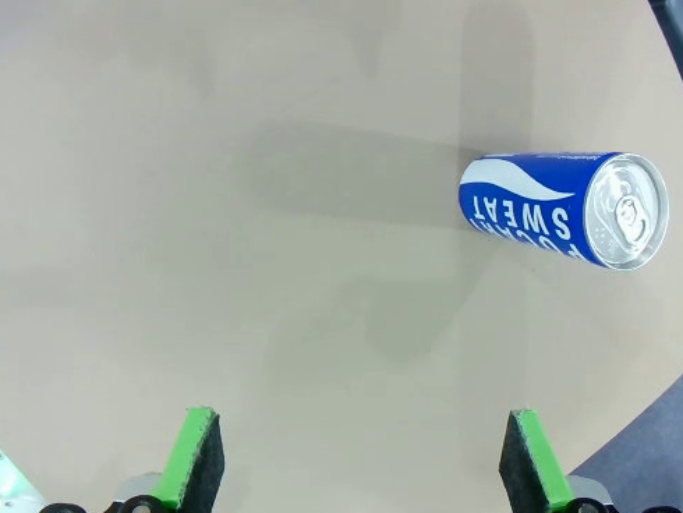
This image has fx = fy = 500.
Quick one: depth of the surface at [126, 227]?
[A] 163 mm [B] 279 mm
[B]
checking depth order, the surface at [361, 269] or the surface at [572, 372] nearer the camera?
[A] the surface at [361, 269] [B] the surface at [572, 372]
[A]
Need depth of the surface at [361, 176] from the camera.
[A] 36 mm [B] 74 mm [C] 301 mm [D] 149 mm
[C]
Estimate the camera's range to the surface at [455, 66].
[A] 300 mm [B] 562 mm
[A]
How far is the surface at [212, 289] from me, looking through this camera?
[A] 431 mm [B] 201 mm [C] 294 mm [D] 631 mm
[C]
